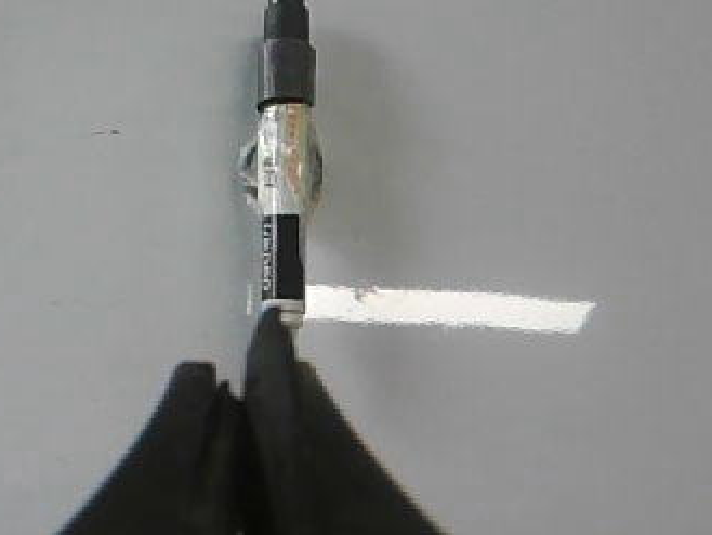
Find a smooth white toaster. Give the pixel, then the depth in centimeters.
Not found.

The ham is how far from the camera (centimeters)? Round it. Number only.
Not found.

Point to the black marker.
(282, 167)

